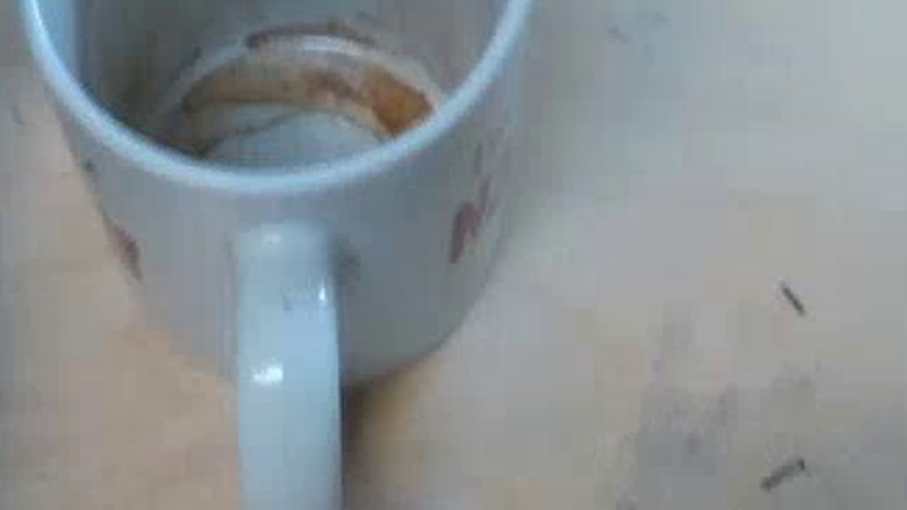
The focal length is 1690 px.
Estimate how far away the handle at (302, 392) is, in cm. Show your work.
True size ≈ 1.6 cm
Endpoints: (239, 392), (339, 392)
Apparent size = 339 − 239 = 100 px
Depth = focal length × true size ÷ apparent size = 1690 × 1.6 ÷ 100 = 27.0 cm
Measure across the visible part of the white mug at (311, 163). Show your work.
True size ≈ 7.3 cm
Endpoints: (81, 163), (506, 163)
Apparent size = 506 − 81 = 425 px
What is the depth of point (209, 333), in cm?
31.7
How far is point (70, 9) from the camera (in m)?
0.279
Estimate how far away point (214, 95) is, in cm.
35.2
